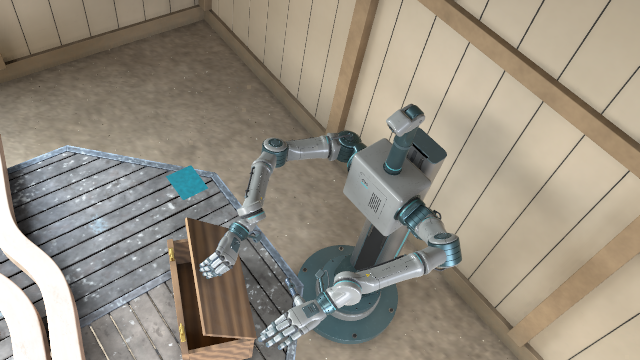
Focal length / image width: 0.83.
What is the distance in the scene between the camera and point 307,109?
3422 mm

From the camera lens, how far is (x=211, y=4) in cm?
386.3

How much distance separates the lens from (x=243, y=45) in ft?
12.16

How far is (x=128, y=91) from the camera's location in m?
3.45

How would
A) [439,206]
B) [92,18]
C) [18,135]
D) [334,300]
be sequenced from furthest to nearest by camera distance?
[92,18] > [18,135] > [439,206] > [334,300]

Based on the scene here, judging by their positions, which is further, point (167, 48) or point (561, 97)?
point (167, 48)

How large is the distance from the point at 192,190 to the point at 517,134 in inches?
52.56

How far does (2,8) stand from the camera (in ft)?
10.01

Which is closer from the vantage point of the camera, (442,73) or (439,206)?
(442,73)

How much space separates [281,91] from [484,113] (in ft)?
5.28

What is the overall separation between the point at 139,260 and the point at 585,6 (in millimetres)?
1751

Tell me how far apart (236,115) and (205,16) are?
3.233 ft

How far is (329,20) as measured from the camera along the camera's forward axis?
2.85m

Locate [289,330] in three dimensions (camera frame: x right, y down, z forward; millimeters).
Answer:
(-80, 396, 1410)

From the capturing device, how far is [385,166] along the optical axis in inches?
74.97

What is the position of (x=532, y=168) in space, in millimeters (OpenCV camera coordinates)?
(868, -47, 2190)

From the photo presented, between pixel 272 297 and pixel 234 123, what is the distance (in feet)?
5.68

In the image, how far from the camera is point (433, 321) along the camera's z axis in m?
2.80

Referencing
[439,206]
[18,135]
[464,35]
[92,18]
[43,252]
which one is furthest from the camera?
[92,18]

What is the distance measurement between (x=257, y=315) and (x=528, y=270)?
1311 mm

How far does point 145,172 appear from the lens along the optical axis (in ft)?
7.13

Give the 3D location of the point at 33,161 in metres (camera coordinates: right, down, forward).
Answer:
(-1.137, -0.073, 2.126)

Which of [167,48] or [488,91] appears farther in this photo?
[167,48]
